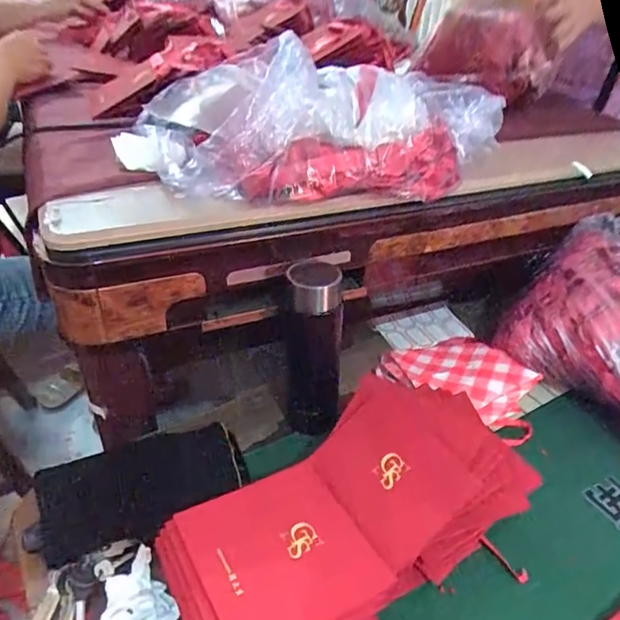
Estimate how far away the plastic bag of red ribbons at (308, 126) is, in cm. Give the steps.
Endpoints: (145, 106), (498, 131)
True size ≈ 38.7 cm
Size in the image = √((498 − 145)² + (131 − 106)²) = 354 px
Focal length ≈ 500 px
Distance = focal length × true size / size in the image = 500 × 38.7 / 354 = 54.7 cm
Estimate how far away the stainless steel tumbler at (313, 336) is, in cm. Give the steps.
Endpoints: (313, 260), (313, 435)
True size ≈ 20.3 cm
Size in the image = 435 − 260 = 175 px
Distance = focal length × true size / size in the image = 500 × 20.3 / 175 = 58.0 cm
